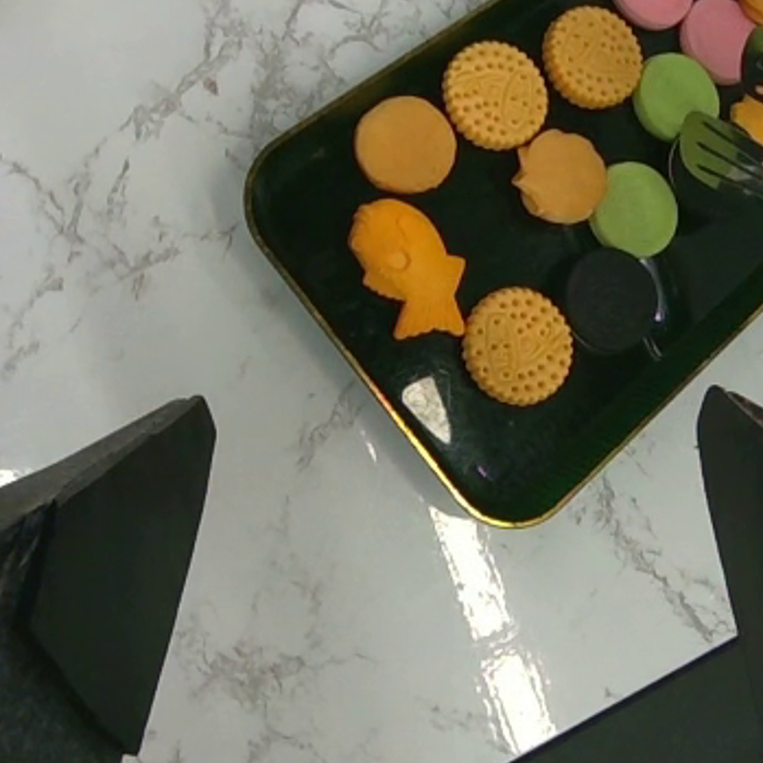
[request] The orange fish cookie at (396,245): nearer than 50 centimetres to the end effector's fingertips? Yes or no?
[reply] yes
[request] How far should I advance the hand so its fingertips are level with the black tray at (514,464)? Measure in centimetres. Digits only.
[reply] 9.8
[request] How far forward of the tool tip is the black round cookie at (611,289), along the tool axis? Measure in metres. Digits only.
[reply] 0.162
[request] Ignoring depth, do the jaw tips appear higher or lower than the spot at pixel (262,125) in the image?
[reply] lower
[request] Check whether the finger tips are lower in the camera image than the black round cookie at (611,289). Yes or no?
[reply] yes
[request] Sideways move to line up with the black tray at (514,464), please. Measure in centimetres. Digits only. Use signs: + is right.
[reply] 2.5
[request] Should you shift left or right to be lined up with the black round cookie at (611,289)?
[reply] right
